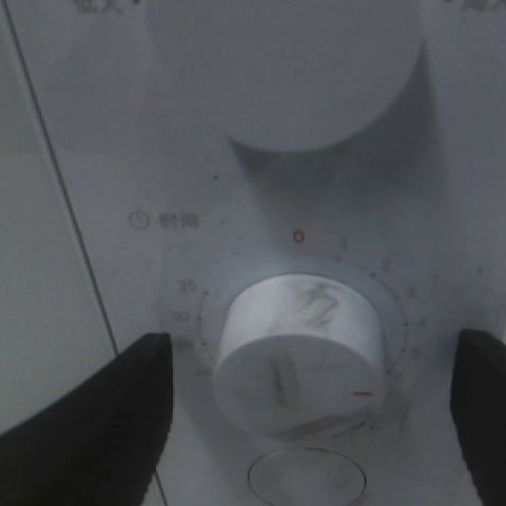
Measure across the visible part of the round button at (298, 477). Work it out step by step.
Physical size ≈ 3.5 cm
Edges: (248, 477), (365, 477)
Size in the image = 365 - 248 = 117 px
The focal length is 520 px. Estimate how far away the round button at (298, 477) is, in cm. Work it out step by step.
Depth = focal length · physical size / size in the image = 520 · 3.5 / 117 = 15.6 cm
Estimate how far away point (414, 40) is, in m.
0.07
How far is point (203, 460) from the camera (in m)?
0.15
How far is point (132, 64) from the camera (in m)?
0.09
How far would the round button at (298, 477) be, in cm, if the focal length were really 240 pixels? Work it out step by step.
Depth = focal length · physical size / size in the image = 240 · 3.5 / 117 = 7.2 cm
